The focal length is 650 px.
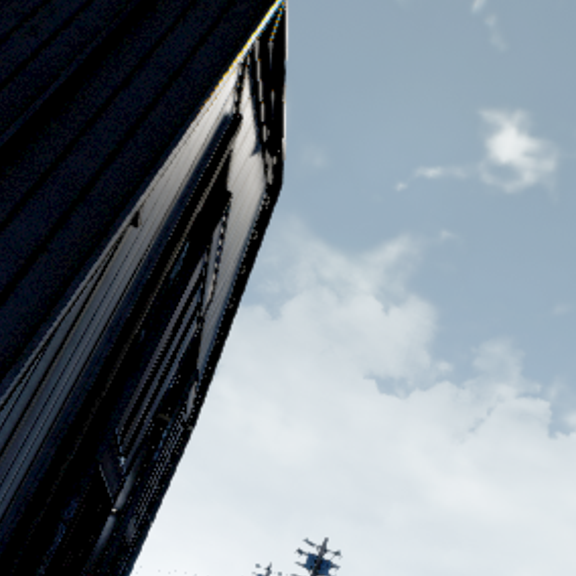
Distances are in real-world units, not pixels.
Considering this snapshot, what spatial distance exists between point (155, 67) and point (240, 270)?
16402 mm

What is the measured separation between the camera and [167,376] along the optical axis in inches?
611

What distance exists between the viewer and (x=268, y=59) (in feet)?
41.9

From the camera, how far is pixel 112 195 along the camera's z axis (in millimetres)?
6910

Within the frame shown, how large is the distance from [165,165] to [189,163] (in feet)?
9.47

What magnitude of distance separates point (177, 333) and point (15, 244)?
839 cm

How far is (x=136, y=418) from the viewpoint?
44.3ft

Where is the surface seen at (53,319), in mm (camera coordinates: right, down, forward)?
(-2039, 306, 5621)

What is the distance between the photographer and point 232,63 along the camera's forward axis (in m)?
8.72

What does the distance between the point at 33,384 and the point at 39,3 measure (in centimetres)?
475

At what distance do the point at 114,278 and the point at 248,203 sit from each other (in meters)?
11.0

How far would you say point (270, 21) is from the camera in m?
10.5

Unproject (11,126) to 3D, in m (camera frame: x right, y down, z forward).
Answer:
(-2.83, -1.56, 6.97)

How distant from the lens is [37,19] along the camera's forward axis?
331 inches

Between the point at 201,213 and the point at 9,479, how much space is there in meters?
18.0

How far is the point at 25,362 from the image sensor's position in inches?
208

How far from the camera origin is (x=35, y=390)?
6956mm

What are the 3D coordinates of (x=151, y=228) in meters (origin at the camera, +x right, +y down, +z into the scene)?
(-1.93, -0.75, 9.31)
